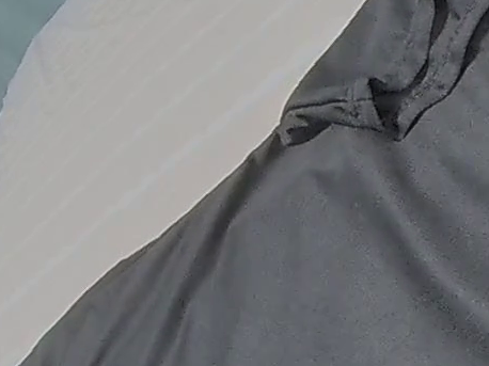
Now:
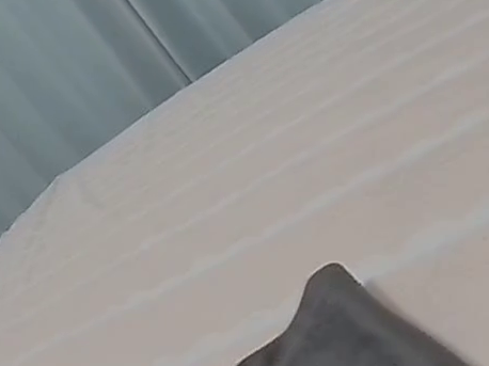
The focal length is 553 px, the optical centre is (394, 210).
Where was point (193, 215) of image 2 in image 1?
out of view
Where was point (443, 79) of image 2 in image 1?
out of view
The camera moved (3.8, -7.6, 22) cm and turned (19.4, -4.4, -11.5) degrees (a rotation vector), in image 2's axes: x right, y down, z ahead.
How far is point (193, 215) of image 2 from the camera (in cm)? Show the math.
In image 1: out of view, so can't triangulate
Estimated depth: about 38.6 cm
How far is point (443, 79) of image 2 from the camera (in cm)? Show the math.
In image 1: out of view, so can't triangulate
Estimated depth: about 32.4 cm
